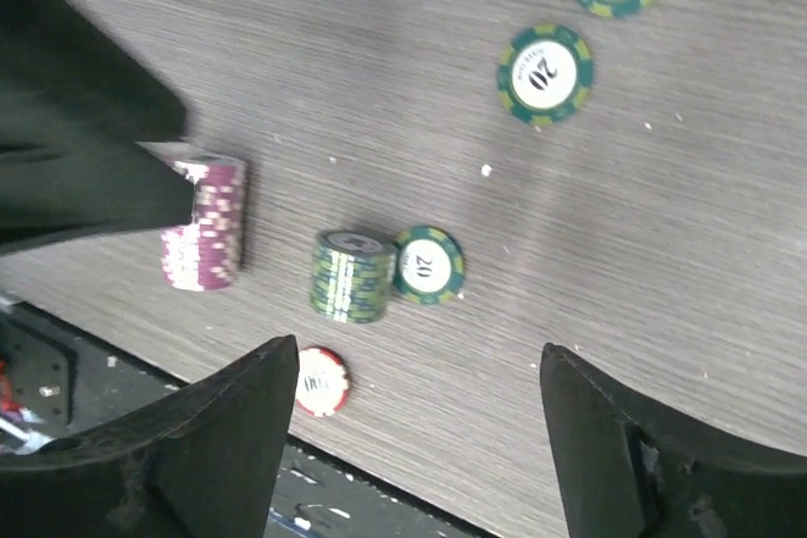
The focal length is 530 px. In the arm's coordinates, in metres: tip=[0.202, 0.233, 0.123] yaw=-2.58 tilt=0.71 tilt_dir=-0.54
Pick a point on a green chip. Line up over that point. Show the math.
Green chip: at (428, 264)
Spot straight below the gripper: (508, 272)
Offset right in the picture: about -0.040 m
Offset up in the picture: about 0.003 m
Picture right, in the arm's axes = (cos(yaw), sin(yaw)) = (cos(-2.58), sin(-2.58)) = (-0.846, -0.533)
Picture up, in the arm's axes = (-sin(yaw), cos(yaw)) = (0.533, -0.846)
Move = offset right * picture right + offset up * picture up = -0.040 * (-0.846, -0.533) + 0.003 * (0.533, -0.846) = (0.035, 0.019) m
Target = tip + move = (0.202, 0.233) + (0.035, 0.019) = (0.237, 0.252) m
Length of the move = sqrt(0.035^2 + 0.019^2) = 0.040 m
Already lined up (within 0.02 m)? 0.040 >= 0.02, so no
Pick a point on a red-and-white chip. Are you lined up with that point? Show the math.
Red-and-white chip: at (322, 382)
Spot straight below the gripper: (508, 272)
Offset right in the picture: about -0.108 m
Offset up in the picture: about -0.075 m
Picture right, in the arm's axes = (cos(yaw), sin(yaw)) = (cos(-2.58), sin(-2.58)) = (-0.846, -0.533)
Picture up, in the arm's axes = (-sin(yaw), cos(yaw)) = (0.533, -0.846)
Move = offset right * picture right + offset up * picture up = -0.108 * (-0.846, -0.533) + (-0.075) * (0.533, -0.846) = (0.051, 0.121) m
Target = tip + move = (0.202, 0.233) + (0.051, 0.121) = (0.253, 0.354) m
Length of the move = sqrt(0.051^2 + 0.121^2) = 0.131 m
Lined up (within 0.02 m)? 0.131 >= 0.02, so no
